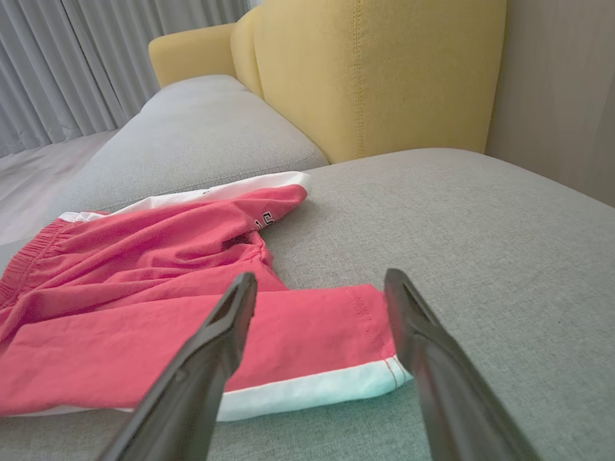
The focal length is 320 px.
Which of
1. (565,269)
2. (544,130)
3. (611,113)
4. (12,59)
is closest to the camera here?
(565,269)

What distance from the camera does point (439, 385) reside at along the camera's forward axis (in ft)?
0.22

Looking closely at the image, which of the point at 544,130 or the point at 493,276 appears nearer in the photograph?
the point at 493,276

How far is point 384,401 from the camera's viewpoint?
0.15 meters

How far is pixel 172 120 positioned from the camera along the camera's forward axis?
0.95 metres

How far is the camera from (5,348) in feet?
0.61

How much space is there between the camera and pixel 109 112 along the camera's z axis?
10.513 ft

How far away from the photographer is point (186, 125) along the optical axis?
2.852ft

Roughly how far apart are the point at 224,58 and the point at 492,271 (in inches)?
107.19

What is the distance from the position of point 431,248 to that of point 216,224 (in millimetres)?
169

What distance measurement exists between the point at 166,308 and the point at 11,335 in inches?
4.25

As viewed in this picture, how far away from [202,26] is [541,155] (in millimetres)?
3423

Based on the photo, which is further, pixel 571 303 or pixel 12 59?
pixel 12 59

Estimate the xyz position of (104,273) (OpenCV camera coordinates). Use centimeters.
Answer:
(-14.8, 3.2, 23.0)

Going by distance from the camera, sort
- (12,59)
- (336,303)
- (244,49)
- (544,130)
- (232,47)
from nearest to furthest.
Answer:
(336,303), (544,130), (244,49), (232,47), (12,59)

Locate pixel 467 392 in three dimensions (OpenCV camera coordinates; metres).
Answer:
(0.034, 0.034, 0.063)

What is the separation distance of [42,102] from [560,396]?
4.06 m

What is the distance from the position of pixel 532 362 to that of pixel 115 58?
3815 mm

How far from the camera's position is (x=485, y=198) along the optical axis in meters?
0.31

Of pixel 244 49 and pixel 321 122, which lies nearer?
pixel 321 122

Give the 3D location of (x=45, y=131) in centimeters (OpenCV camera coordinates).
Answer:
(-251.8, -95.2, 311.6)

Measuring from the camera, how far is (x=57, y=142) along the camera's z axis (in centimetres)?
317.6

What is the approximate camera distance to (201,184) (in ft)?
1.96
